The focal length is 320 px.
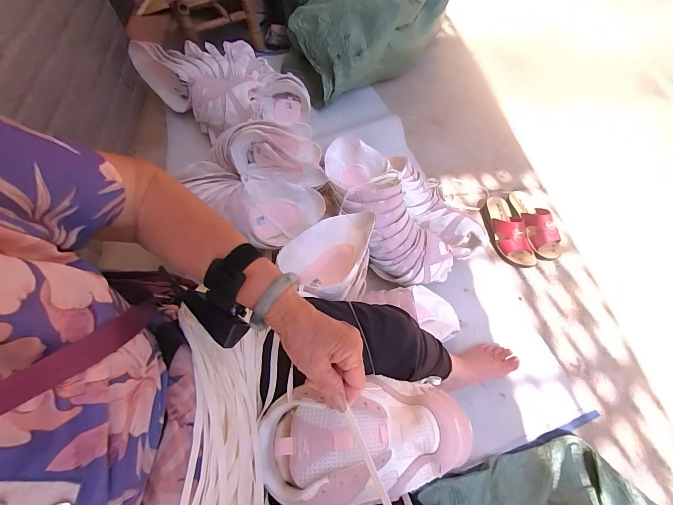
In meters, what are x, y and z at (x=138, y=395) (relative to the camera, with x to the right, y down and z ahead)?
(-0.144, 0.104, 0.236)

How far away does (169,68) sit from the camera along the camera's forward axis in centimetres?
98.3

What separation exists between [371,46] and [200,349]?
42.16 inches

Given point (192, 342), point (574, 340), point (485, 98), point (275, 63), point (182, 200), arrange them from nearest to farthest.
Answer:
point (182, 200), point (192, 342), point (574, 340), point (485, 98), point (275, 63)

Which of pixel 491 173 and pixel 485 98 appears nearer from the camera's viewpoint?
pixel 491 173

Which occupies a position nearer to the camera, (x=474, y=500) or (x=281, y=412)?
(x=281, y=412)

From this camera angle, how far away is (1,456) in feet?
0.563

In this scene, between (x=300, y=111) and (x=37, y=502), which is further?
(x=300, y=111)

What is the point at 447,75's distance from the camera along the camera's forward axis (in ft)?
4.209

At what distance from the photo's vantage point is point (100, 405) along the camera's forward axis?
203mm

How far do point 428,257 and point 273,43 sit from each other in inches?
45.40

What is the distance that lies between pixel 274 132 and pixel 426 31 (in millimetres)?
780

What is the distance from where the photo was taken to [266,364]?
39.6 centimetres

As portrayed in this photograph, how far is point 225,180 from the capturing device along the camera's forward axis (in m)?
0.753

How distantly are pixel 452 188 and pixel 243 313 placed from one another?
860 millimetres

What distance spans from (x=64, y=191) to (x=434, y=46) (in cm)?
158.8

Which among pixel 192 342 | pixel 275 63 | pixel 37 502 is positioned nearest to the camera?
pixel 37 502

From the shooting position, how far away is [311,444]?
1.087 feet

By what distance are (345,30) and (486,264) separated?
847mm

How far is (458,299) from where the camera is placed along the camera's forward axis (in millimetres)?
838

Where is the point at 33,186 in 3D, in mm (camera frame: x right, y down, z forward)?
(-200, -44, 214)

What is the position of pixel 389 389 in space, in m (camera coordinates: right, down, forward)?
(0.063, 0.163, 0.387)

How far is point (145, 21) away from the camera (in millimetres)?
1479
